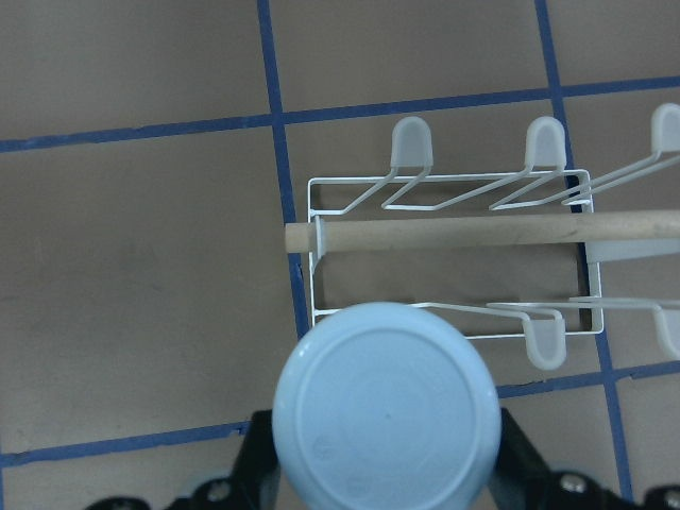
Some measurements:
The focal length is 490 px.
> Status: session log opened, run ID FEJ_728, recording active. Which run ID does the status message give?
The run ID is FEJ_728.
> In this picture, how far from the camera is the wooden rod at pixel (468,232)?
I'd say 222 millimeters.
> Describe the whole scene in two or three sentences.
A gripper's black fingers at the bottom edge hold a round, pale blue object close to the camera. Beyond it, a white wire rack with rounded tabs lies on a brownish tiled surface with blue lines, and a light wooden rod rests across the rack.
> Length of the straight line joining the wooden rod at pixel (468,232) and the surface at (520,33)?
Close to 284 millimeters.
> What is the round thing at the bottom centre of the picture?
It is a smooth, pale blue object with a circular top, like a lid or an upturned cup.
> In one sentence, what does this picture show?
It shows a view from a gripper holding a round light blue item above a tiled surface where a white wire rack and a wooden dowel sit.
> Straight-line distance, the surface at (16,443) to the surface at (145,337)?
About 121 millimeters apart.
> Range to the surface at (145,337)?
Approximately 380 millimeters.
